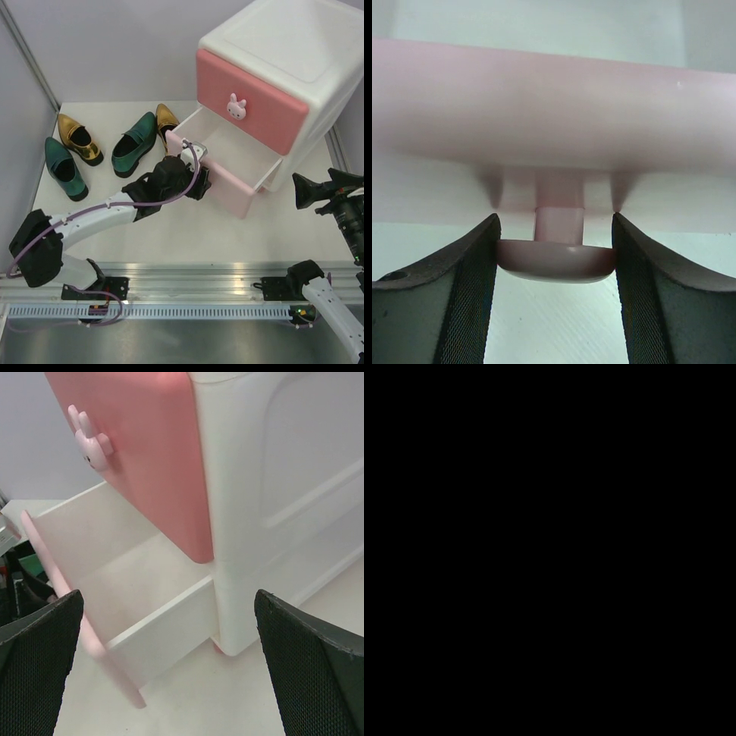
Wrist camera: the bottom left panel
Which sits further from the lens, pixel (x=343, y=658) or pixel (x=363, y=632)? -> pixel (x=363, y=632)
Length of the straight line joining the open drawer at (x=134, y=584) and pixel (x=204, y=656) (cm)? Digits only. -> 18.4
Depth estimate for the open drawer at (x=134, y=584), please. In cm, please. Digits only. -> 56.2
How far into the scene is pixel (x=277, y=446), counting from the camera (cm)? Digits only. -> 23.7
